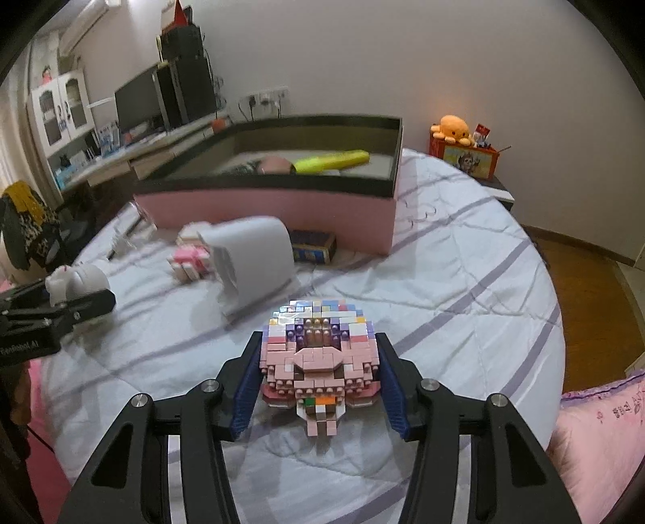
Between pixel <246, 208> and pixel <169, 364>, the lens is nearest to pixel <169, 364>.
Out of pixel <179, 353> and pixel <148, 220>, closest to the camera is pixel <179, 353>.
distance from pixel <160, 119> to pixel <169, 364> is roughly 165 centimeters
The Euclidean distance from pixel <265, 198> to pixel <148, 220> measures 16 centimeters.
Pixel <179, 353> and pixel <246, 208> are 12 centimeters apart.
In this image, the depth of pixel <265, 198> is roughly 17 centimeters.
